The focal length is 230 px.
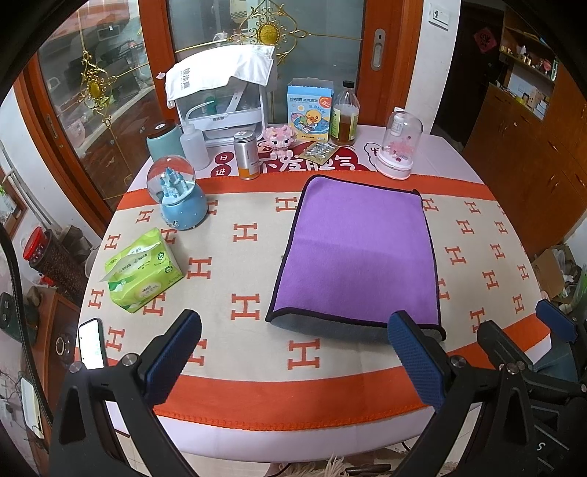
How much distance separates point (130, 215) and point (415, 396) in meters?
0.711

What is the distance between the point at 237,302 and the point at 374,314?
0.718 ft

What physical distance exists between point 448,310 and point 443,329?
65 millimetres

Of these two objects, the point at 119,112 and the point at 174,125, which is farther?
the point at 119,112

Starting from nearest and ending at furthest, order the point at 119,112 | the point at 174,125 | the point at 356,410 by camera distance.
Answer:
1. the point at 356,410
2. the point at 174,125
3. the point at 119,112

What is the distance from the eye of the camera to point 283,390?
0.274m

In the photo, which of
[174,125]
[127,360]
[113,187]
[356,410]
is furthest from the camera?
[113,187]

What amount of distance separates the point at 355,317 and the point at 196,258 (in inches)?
11.74

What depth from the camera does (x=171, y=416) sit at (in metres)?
0.236

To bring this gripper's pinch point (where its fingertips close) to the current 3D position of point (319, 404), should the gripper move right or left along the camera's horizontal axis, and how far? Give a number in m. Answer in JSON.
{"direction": "right", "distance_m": 0.039}

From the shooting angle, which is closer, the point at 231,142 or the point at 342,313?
the point at 342,313

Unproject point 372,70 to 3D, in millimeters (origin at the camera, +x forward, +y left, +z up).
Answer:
(545, -270, 595)

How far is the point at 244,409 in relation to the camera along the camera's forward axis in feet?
0.839

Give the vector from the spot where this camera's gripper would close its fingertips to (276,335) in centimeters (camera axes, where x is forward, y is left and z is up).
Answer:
(19.0, 2.2, -9.5)

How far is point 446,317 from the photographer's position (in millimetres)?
323

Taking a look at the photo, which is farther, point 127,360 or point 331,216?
point 331,216

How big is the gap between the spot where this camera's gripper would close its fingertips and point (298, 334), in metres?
0.213

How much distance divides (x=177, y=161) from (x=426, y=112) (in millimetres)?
868

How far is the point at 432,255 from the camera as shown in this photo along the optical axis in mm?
388

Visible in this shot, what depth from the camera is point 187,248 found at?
407 millimetres

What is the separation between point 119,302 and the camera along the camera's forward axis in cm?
28.8

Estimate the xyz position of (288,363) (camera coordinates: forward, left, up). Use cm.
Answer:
(29.6, 0.4, -16.5)

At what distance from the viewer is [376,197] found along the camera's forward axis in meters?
0.472

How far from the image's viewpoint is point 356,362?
294mm

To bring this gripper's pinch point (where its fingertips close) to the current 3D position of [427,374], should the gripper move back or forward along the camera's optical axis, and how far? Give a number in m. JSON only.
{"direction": "back", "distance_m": 0.065}

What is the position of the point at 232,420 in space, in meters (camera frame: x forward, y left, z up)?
(0.244, 0.085, -0.244)

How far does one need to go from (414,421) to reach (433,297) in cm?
22.0
